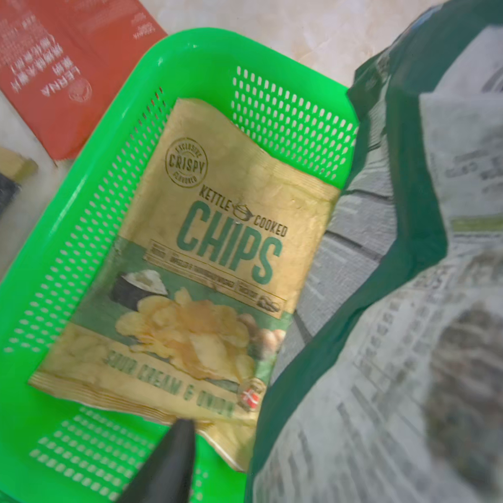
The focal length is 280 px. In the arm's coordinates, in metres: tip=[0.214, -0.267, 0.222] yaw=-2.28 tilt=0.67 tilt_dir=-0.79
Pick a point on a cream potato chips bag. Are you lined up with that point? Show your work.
Cream potato chips bag: at (166, 346)
Where the gripper would land, going straight down: (240, 359)
Offset right in the image ≈ -0.069 m
Offset up in the image ≈ 0.012 m
Image right, in the arm's axes = (cos(yaw), sin(yaw)) = (cos(-2.28), sin(-2.28)) = (-0.651, -0.759)
Image up, in the arm's axes = (-sin(yaw), cos(yaw)) = (0.759, -0.651)
Move = offset right × image right + offset up × image up = -0.069 × (-0.651, -0.759) + 0.012 × (0.759, -0.651) = (0.054, 0.045) m
Goal = tip + move = (0.214, -0.267) + (0.054, 0.045) = (0.268, -0.222) m
Length of the move = √(0.054² + 0.045²) = 0.070 m
Lined up (within 0.02 m)? 0.070 ≥ 0.02, so no
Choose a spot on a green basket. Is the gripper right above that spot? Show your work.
Green basket: at (51, 449)
Where the gripper would land, going straight down: (240, 359)
Offset right in the image ≈ -0.143 m
Offset up in the image ≈ -0.054 m
Image right, in the arm's axes = (cos(yaw), sin(yaw)) = (cos(-2.28), sin(-2.28)) = (-0.651, -0.759)
Image up, in the arm's axes = (-sin(yaw), cos(yaw)) = (0.759, -0.651)
Move = offset right × image right + offset up × image up = -0.143 × (-0.651, -0.759) + (-0.054) × (0.759, -0.651) = (0.052, 0.144) m
Goal = tip + move = (0.214, -0.267) + (0.052, 0.144) = (0.266, -0.123) m
Length of the move = √(0.052² + 0.144²) = 0.153 m
Lined up (within 0.02 m)? 0.153 ≥ 0.02, so no
